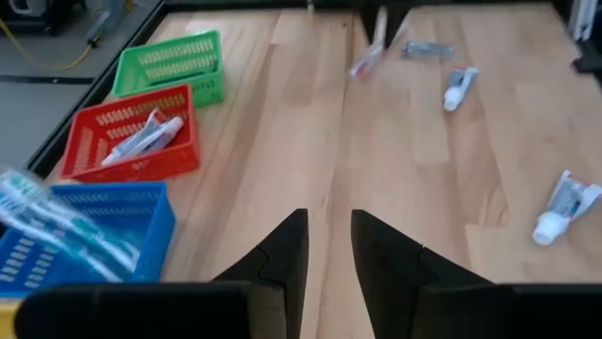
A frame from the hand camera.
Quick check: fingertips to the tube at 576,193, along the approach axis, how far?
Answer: 18.7 cm
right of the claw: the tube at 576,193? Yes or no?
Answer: yes
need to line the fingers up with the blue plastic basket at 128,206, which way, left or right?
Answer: left
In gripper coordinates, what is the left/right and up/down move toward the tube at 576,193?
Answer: right: 26.8 cm, down: 7.0 cm
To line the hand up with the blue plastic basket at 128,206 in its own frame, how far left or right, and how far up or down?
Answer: left: 20.7 cm, down: 9.6 cm
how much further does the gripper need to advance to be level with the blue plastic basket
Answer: 20.8 cm
